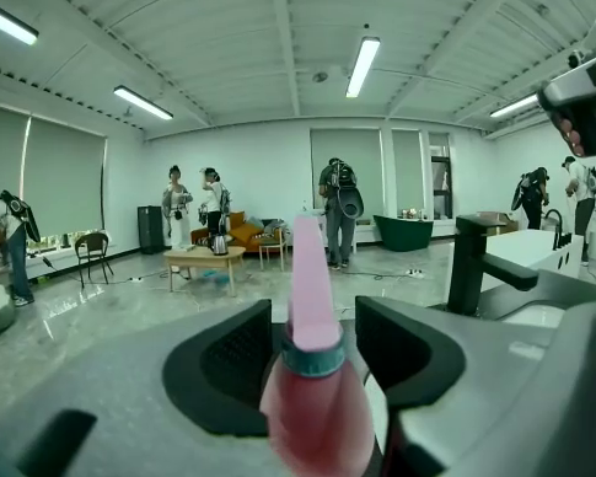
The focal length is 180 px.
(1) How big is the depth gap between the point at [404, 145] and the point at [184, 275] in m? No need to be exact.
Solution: 1.0
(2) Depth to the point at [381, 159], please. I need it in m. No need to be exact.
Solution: 3.6
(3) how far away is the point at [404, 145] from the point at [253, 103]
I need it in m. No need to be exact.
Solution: 3.4
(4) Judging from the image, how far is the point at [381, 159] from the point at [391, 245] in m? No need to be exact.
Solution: 1.9
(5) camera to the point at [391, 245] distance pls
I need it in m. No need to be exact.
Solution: 3.3
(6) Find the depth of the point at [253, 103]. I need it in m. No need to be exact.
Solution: 2.9
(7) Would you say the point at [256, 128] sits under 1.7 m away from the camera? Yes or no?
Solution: No
